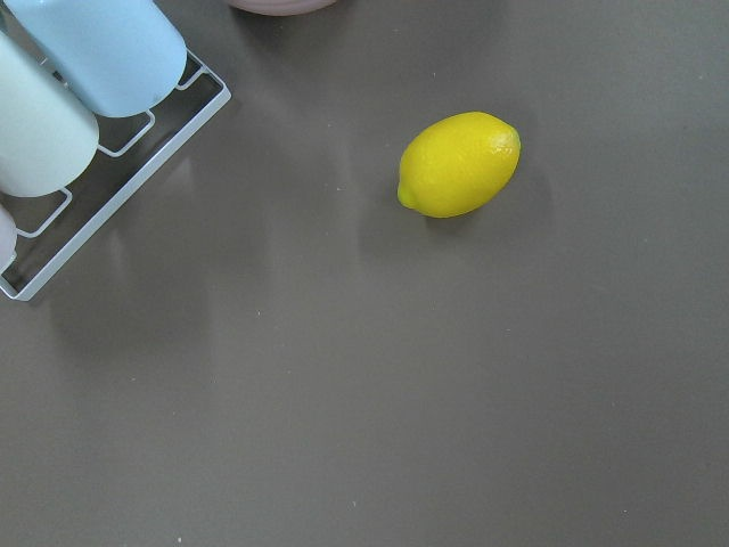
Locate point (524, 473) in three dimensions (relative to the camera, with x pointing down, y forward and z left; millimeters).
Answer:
(134, 359, -108)

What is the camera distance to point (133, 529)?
14.48 inches

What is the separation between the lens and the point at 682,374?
1.194ft

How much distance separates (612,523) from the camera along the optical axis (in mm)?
351

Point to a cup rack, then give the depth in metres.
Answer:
(125, 193), 0.403 metres

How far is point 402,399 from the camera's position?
1.220ft

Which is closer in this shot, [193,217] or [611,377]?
[611,377]

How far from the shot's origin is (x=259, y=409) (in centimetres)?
37.6

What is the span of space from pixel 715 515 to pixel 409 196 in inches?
11.58

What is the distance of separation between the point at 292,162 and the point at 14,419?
27.8 centimetres

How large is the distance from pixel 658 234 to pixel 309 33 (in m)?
0.31

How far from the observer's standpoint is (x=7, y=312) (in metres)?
0.40

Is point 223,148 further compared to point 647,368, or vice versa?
point 223,148

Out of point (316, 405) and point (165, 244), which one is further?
point (165, 244)

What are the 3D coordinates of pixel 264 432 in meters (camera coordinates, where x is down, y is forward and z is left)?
(0.110, 0.373, 0.071)

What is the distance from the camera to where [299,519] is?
0.36 metres

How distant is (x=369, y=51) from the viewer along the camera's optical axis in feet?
1.37

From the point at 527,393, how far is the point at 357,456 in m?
0.13
